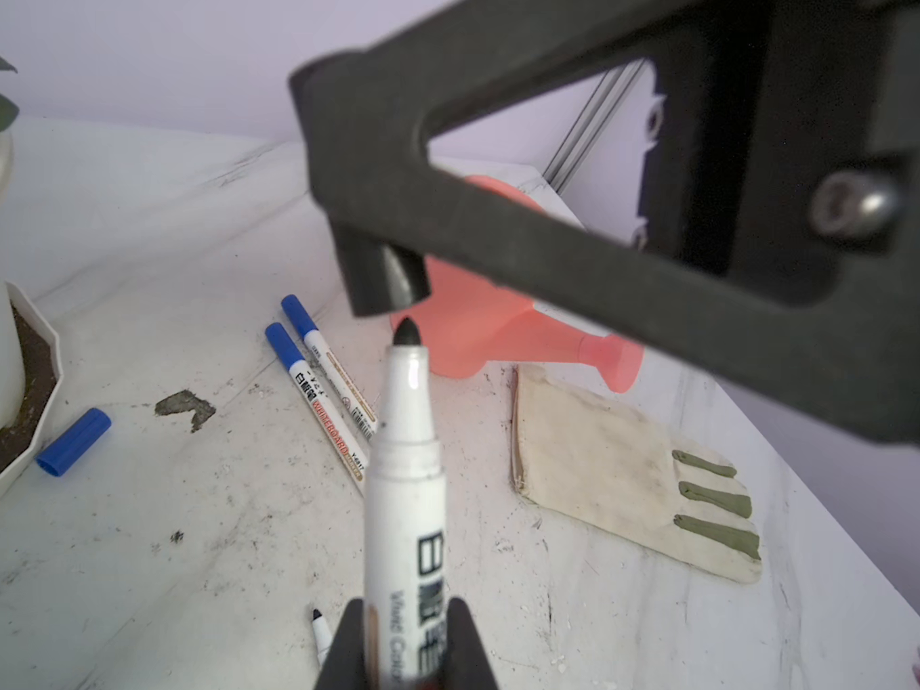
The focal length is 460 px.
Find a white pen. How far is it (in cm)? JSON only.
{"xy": [405, 634], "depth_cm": 7.1}
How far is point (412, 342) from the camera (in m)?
0.074
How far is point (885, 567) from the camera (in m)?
0.516
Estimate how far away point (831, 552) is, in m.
0.453
